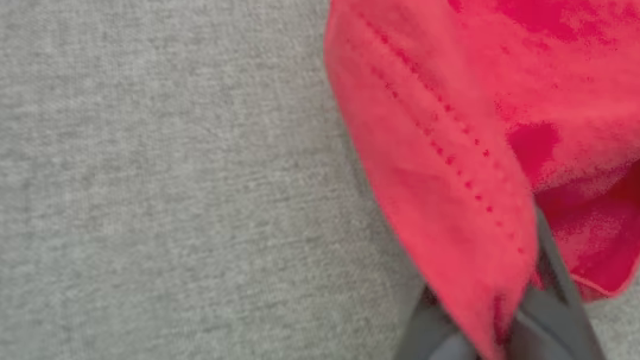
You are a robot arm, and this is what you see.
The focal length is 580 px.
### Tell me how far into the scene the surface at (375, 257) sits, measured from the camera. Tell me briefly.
Close to 11.6 cm.

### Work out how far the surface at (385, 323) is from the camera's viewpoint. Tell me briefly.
Approximately 11.0 cm.

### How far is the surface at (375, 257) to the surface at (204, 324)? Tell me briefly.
It's about 3.3 cm.

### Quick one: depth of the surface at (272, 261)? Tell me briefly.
The surface at (272, 261) sits about 11.6 cm away.

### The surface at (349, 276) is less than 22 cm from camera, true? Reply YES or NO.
YES

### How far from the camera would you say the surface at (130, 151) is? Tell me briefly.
Estimated at 12.8 cm.

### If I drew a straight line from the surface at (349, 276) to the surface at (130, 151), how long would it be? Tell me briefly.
I get 5.1 cm.

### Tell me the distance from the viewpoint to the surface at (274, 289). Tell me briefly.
Somewhere near 11.3 cm.

